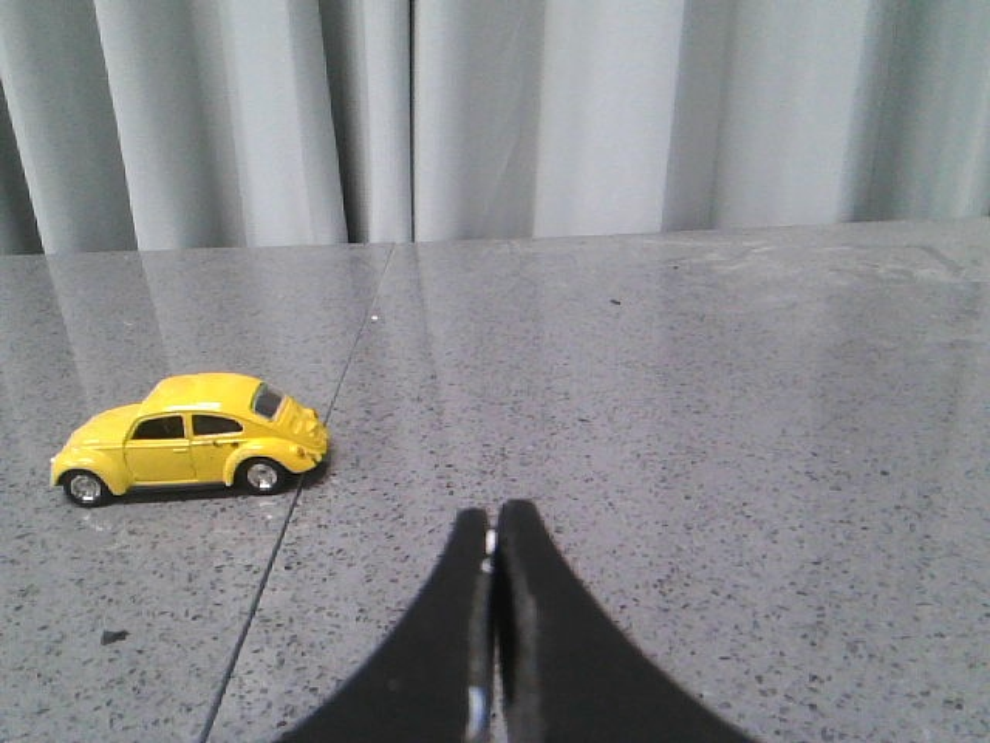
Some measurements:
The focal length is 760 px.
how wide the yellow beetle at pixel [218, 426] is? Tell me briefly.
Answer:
My estimate is 4.7 cm.
